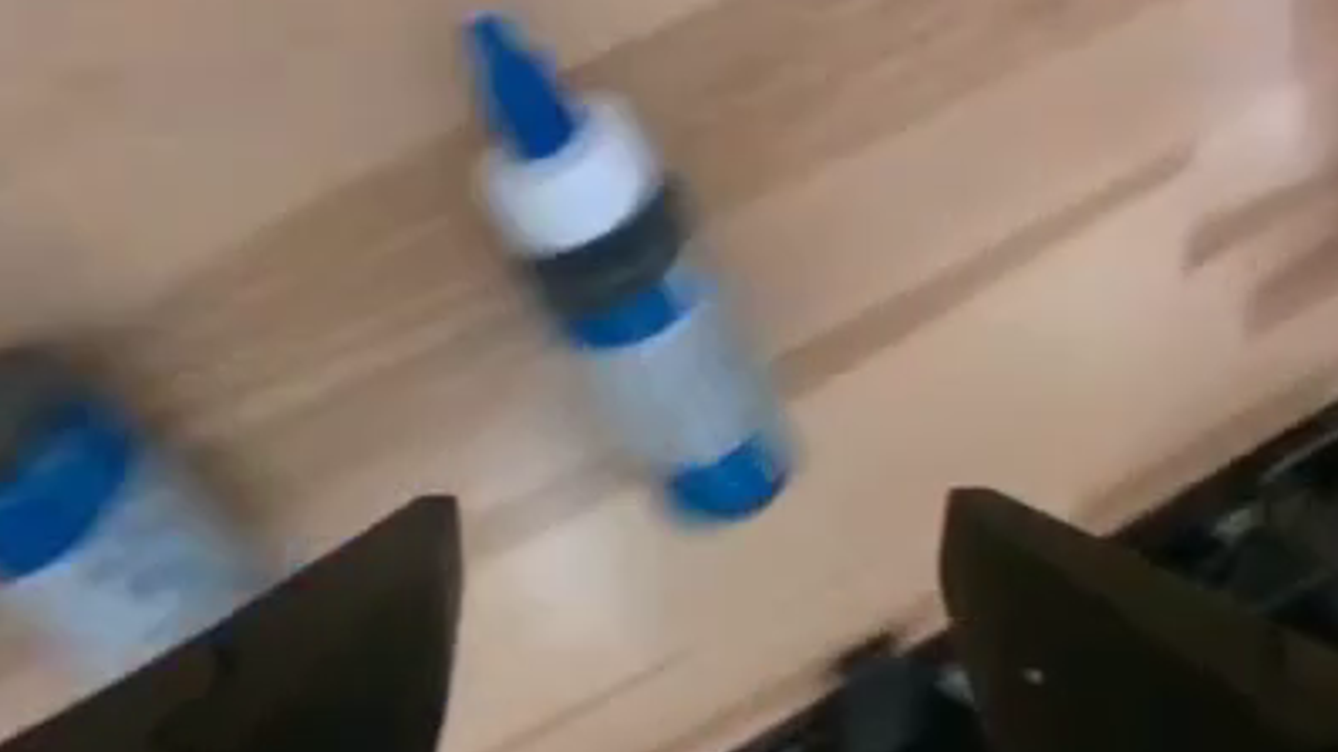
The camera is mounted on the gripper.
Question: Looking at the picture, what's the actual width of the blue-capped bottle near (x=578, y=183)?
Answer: That'd be about 29 millimeters.

